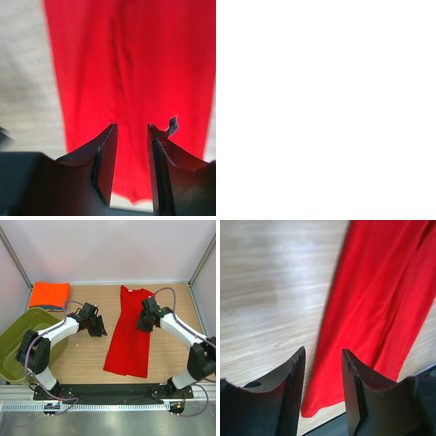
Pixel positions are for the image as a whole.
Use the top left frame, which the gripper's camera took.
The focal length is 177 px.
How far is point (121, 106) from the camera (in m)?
0.252
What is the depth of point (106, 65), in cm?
22.6
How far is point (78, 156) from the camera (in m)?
0.080
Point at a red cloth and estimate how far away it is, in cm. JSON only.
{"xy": [134, 67], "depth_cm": 22.0}
